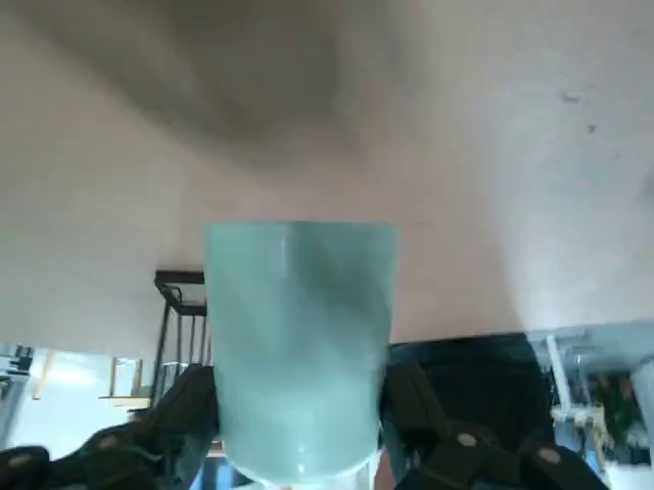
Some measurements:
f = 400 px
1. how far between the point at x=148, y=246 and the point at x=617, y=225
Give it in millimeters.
Straight line: 409 millimetres.
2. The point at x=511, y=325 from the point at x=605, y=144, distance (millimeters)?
The distance is about 472 millimetres.
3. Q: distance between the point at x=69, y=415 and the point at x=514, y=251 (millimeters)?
Approximately 3846 millimetres.
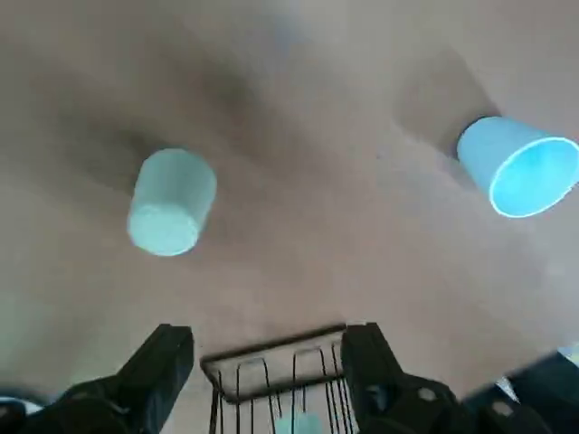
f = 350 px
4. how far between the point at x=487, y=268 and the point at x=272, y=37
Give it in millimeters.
Straight line: 400 millimetres.
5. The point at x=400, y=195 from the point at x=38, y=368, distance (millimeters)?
The distance is about 549 millimetres.
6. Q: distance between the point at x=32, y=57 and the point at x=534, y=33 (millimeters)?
Approximately 422 millimetres.
